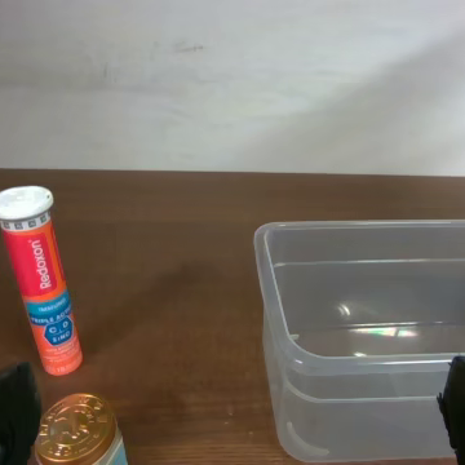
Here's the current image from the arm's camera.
Lateral alignment with the container at (18, 206): which direction should the gripper move?
left
For horizontal alignment with the stationary gripper, must the gold-capped jar at (79, 434) be moved to the left?
No.
Toward the container at (18, 206), does the gold-capped jar at (79, 434) need to move up or down in the image?
up
